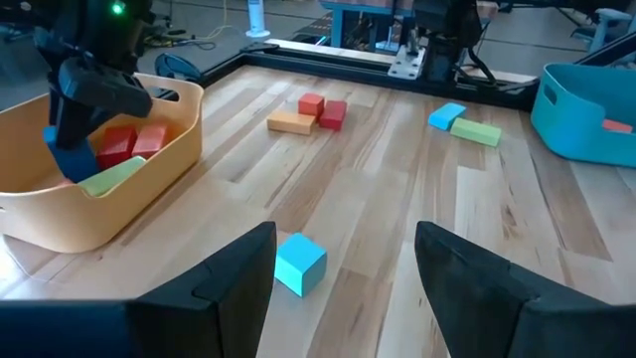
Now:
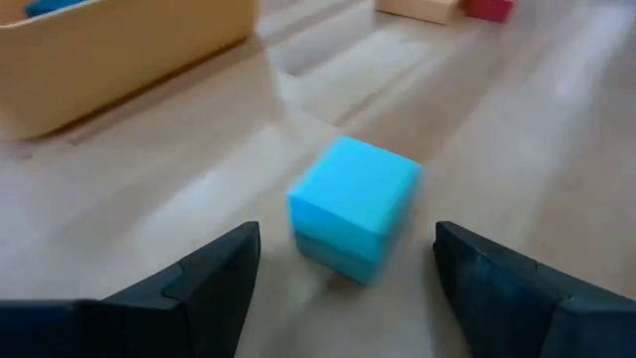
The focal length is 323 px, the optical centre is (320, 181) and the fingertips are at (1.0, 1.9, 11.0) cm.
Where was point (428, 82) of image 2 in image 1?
[305, 174]
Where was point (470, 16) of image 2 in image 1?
[321, 127]
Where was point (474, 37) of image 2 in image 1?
[325, 141]
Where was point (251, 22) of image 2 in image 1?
[200, 151]
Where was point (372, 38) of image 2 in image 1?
[271, 149]
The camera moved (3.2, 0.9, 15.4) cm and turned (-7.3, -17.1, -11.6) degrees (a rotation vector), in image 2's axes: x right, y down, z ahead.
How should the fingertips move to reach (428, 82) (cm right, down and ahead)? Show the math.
Same point in image 1: (305, 174)
Lens distortion: small
Without the rotation = (305, 174) rotated by (7.3, 17.1, 11.6) degrees = (409, 139)
Shift in y = 139 - 82 = 57 px
Pixels from centre = 139 - 181 = -42 px
Depth = (focal length * move down - pixels from centre * move ahead) / shift = (323 * 0.9 - (-42) * 15.4) / 57 = (290.7 - (-646.8)) / 57 = 937.5 / 57 = 16.4 cm
Right of the camera = (x - centre x) * depth / focal length = (428 - 320) * 16.4 / 323 = 5.5 cm
Down from the camera = (y - centre y) * depth / focal length = (82 - 181) * 16.4 / 323 = -5.0 cm
From the fingertips = (right, down, depth) - fingertips = (5.5, -5.0, 16.4) - (1.0, 1.9, 11.0) = (4.5, -6.9, 5.4) cm
If I closed now, would that point be between the fingertips? no
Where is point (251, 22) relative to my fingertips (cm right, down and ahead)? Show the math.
Same point in image 1: (200, 151)
Lens distortion: small
Without the rotation = (200, 151) rotated by (7.3, 17.1, 11.6) degrees = (312, 98)
Shift in y = 98 - 22 = 76 px
Pixels from centre = 98 - 181 = -83 px
Depth = (focal length * move down - pixels from centre * move ahead) / shift = (323 * 0.9 - (-83) * 15.4) / 76 = (290.7 - (-1278.2)) / 76 = 1568.9 / 76 = 20.6 cm
Right of the camera = (x - centre x) * depth / focal length = (251 - 320) * 20.6 / 323 = -4.4 cm
Down from the camera = (y - centre y) * depth / focal length = (22 - 181) * 20.6 / 323 = -10.1 cm
From the fingertips = (right, down, depth) - fingertips = (-4.4, -10.1, 20.6) - (1.0, 1.9, 11.0) = (-5.4, -12.0, 9.6) cm
If I closed now, would that point be between the fingertips? no
